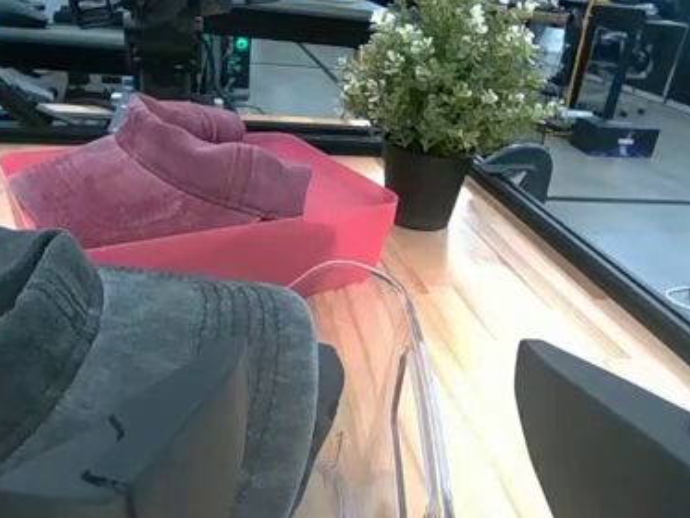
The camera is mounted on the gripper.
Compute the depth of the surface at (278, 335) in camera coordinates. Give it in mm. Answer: Around 215 millimetres.
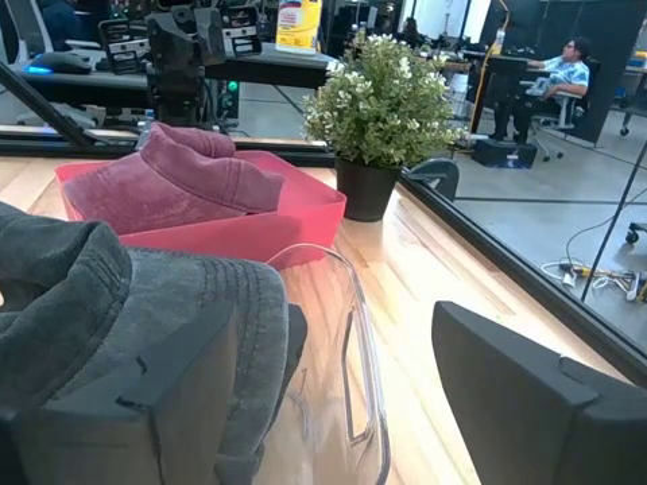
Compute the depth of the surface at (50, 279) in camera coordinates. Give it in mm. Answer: Around 178 millimetres.
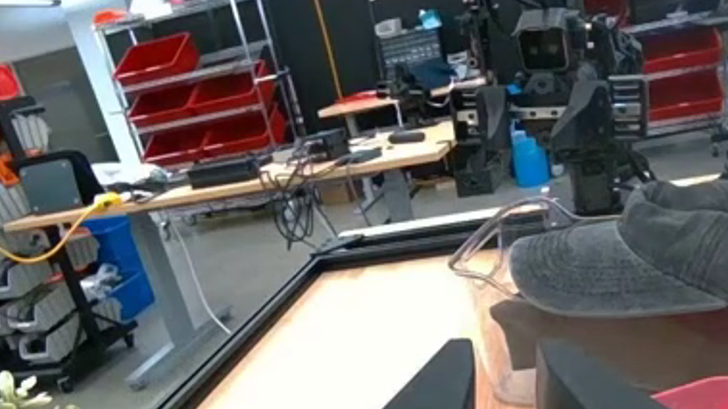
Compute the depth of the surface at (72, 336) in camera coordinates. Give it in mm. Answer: Around 3143 millimetres.
